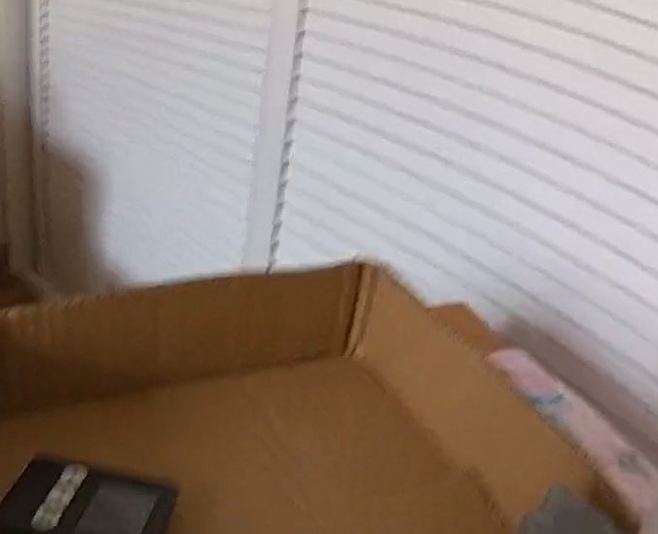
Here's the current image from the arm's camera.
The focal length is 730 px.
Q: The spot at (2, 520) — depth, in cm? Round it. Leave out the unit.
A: 25
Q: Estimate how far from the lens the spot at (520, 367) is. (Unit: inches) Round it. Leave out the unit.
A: 19
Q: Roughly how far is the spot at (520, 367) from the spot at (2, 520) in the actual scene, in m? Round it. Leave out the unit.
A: 0.34
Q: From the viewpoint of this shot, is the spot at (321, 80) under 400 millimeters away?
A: No
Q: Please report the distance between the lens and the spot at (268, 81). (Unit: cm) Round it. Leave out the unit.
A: 79
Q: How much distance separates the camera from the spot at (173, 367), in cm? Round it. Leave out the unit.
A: 37
